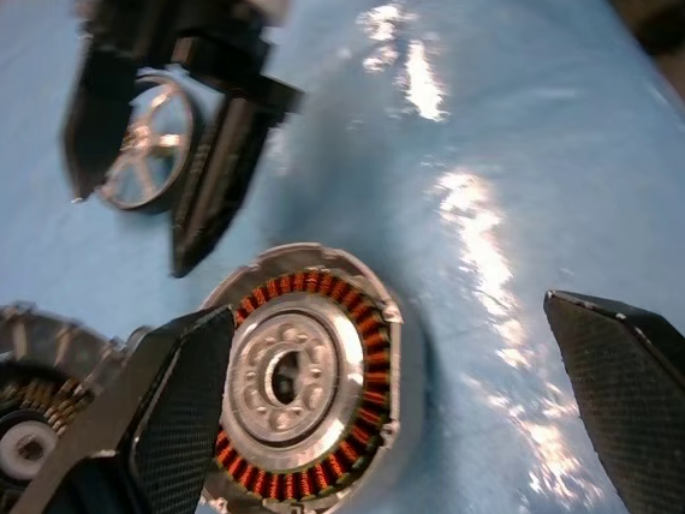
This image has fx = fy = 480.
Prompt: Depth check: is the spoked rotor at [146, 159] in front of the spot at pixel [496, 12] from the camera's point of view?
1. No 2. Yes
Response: 1

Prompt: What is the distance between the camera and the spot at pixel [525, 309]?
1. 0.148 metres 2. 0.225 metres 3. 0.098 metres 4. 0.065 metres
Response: 1

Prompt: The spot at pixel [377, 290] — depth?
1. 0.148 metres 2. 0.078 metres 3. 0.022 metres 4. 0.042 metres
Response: 1

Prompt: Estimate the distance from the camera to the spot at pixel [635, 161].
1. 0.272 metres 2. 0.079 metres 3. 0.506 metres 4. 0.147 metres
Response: 4

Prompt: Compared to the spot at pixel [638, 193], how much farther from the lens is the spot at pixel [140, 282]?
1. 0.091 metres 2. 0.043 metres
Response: 1

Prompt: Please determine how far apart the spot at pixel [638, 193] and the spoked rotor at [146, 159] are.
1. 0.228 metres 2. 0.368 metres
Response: 1

